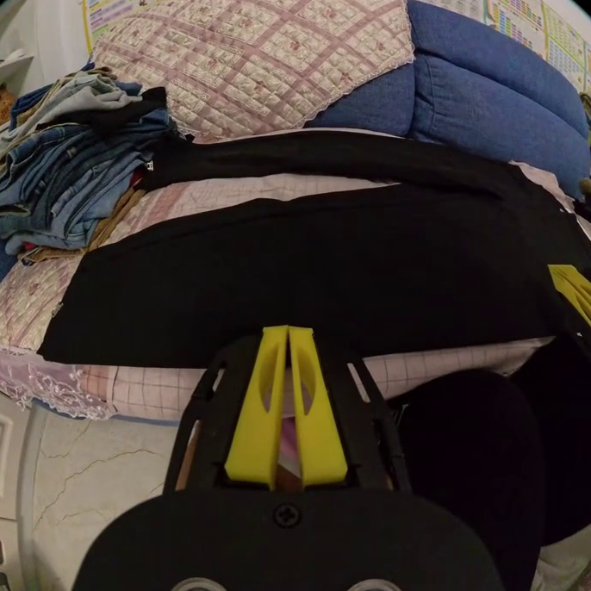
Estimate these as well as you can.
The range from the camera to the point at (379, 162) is 55 centimeters.
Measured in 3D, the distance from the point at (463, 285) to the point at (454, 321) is 7 centimeters.
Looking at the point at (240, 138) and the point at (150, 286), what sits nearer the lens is the point at (150, 286).
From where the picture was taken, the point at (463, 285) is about 31 centimeters away.
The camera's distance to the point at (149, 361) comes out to 26 centimeters.
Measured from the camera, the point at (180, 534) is 3 centimeters away.
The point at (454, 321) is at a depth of 27 centimeters.
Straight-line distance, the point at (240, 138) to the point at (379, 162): 52 centimeters.
